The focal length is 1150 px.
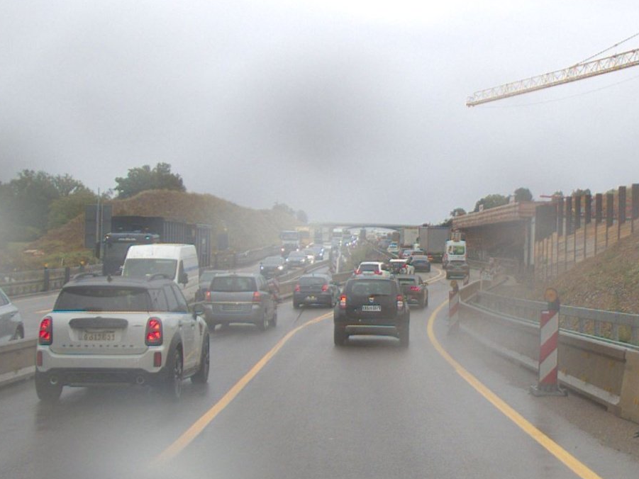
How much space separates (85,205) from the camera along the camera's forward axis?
14080mm

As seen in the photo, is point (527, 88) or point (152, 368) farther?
point (527, 88)

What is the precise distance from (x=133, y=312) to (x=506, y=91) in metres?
6.16

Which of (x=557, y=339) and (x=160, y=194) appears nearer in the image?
(x=160, y=194)

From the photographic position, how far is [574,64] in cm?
1632

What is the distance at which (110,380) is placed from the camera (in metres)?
14.0

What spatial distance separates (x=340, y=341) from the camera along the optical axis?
86.6ft

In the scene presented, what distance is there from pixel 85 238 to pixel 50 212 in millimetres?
547

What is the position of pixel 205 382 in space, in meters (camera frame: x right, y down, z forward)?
(-1.40, 1.68, 14.11)

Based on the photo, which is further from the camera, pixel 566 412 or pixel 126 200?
pixel 566 412

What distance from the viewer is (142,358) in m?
13.9

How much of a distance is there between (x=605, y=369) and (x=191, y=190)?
645 cm

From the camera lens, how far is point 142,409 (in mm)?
14019

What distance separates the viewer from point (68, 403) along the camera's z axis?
14095mm

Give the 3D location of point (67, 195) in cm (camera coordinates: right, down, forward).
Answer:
(-304, -50, 1412)

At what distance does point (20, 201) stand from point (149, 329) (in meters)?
2.11

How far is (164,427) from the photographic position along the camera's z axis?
45.6 feet

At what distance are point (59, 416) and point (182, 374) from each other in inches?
60.0

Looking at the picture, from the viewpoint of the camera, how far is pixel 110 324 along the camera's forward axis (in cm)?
1401

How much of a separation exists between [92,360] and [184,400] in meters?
1.19

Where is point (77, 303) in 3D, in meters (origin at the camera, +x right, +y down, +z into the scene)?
(-2.91, 0.74, 13.98)
